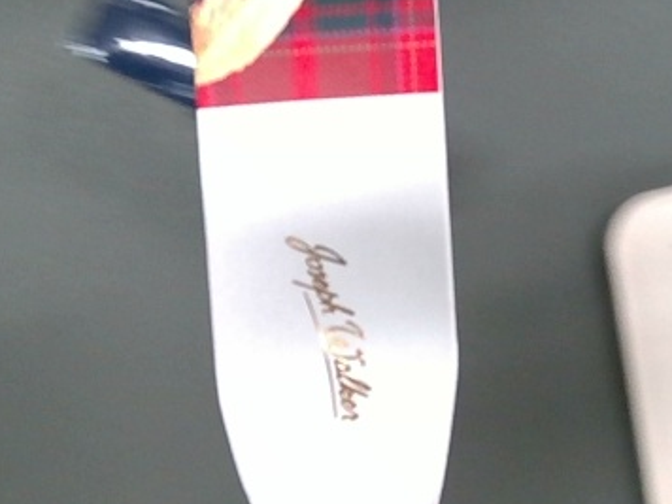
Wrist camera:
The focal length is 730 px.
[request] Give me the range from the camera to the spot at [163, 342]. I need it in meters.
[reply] 0.471 m
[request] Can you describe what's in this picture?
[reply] A close view of white and red packaging with a tartan pattern and gold handwriting, over a dark grey-green surface, with a shiny dark blue object at the upper left and a pale object at the right.
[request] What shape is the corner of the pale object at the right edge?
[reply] Its corner is rounded.
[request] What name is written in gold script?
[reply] The gold script reads "Joseph Walker".
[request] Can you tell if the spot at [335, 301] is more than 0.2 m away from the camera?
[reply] no
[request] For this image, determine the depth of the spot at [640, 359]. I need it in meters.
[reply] 0.481 m
